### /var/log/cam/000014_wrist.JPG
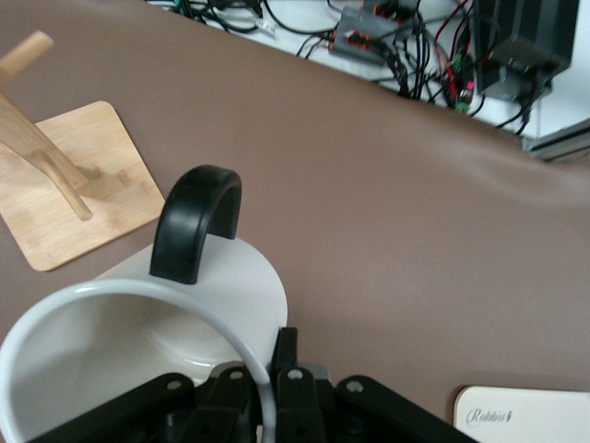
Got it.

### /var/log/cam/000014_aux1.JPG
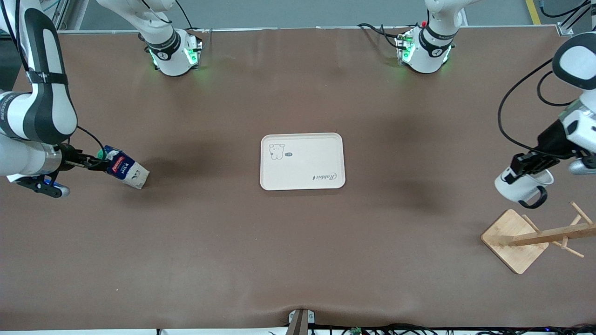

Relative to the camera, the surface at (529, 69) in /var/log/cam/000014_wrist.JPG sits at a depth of 59.6 centimeters.
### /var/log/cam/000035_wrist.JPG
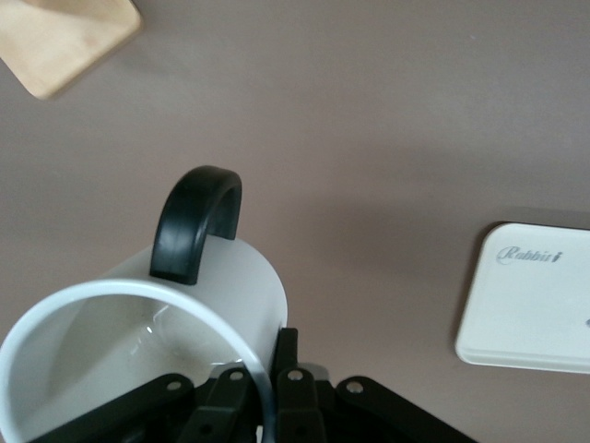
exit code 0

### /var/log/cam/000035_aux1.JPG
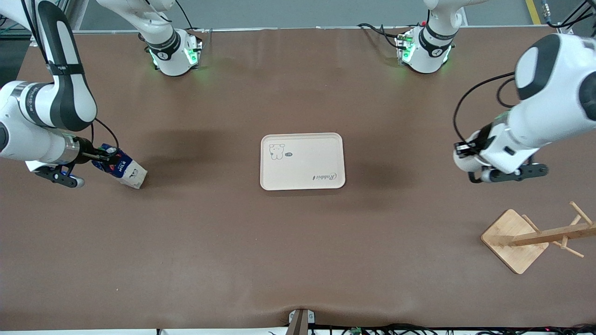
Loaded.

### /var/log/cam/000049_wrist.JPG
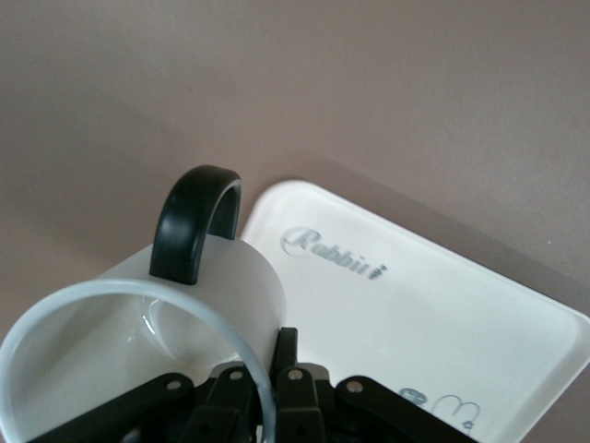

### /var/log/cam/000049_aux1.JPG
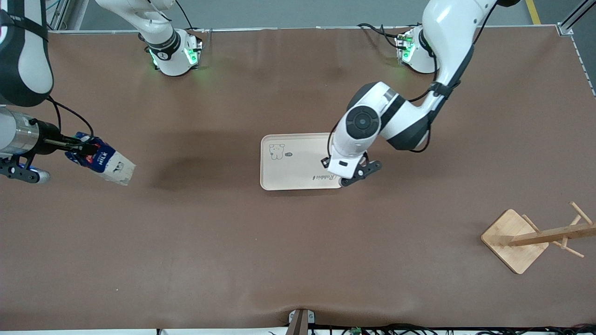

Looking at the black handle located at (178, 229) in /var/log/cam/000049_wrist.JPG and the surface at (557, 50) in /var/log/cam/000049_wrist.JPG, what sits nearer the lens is the black handle located at (178, 229) in /var/log/cam/000049_wrist.JPG.
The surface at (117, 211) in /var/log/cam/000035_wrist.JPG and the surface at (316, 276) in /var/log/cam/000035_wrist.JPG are 28.0 centimeters apart.
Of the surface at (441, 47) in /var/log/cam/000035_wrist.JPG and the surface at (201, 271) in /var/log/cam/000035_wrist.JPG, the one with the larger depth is the surface at (441, 47) in /var/log/cam/000035_wrist.JPG.
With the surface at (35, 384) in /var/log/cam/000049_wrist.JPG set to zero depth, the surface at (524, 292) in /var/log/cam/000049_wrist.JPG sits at 16.0 centimeters.
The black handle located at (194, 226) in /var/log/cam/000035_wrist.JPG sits 11.0 centimeters from the camera.
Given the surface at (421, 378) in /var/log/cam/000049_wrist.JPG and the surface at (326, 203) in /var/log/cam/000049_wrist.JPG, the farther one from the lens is the surface at (421, 378) in /var/log/cam/000049_wrist.JPG.
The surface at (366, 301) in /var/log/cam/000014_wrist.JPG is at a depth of 52.2 centimeters.
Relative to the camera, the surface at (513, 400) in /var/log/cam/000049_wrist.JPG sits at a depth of 32.1 centimeters.
